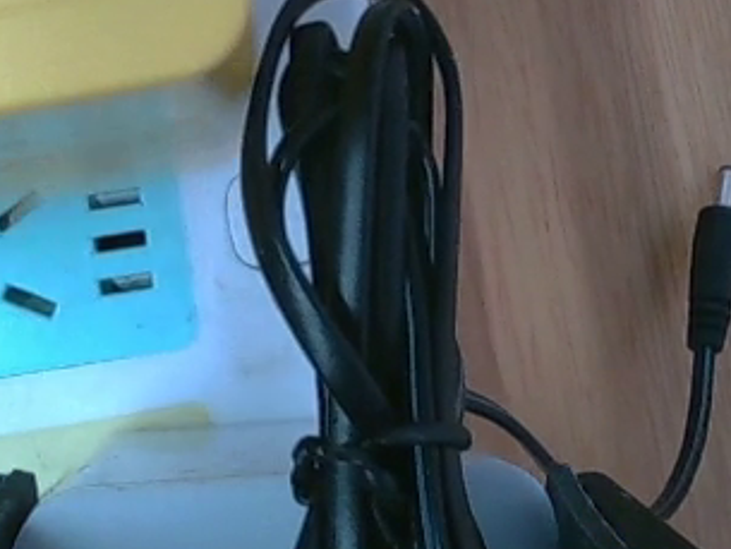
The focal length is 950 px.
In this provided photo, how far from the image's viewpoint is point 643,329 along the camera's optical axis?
0.177 m

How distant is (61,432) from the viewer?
13.4 cm

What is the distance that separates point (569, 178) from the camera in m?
0.175

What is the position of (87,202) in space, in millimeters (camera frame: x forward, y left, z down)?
(135, 41, -11)

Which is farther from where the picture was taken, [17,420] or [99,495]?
[17,420]

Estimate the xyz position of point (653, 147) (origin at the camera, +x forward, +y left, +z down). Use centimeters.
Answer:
(17.7, -5.3, -2.4)

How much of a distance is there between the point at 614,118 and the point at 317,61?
10.5 centimetres

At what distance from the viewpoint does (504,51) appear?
0.569ft

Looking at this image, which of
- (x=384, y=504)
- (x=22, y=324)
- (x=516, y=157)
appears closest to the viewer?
(x=384, y=504)

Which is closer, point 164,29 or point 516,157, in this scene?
point 164,29

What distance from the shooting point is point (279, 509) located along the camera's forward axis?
87mm

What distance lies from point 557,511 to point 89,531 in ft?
0.134

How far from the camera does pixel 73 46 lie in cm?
7.8

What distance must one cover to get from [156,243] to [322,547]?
0.230ft

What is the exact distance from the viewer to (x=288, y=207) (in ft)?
0.275

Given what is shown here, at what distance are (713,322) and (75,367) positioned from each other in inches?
4.32

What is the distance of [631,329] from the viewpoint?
0.177 m

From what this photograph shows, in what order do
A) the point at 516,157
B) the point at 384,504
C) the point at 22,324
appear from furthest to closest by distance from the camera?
the point at 516,157
the point at 22,324
the point at 384,504

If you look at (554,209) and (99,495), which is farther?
(554,209)

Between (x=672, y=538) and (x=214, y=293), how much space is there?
7.7cm

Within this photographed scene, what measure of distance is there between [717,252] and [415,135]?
0.104 meters

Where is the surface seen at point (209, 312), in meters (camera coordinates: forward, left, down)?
(0.137, 0.023, 0.005)

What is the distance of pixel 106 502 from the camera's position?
0.086m
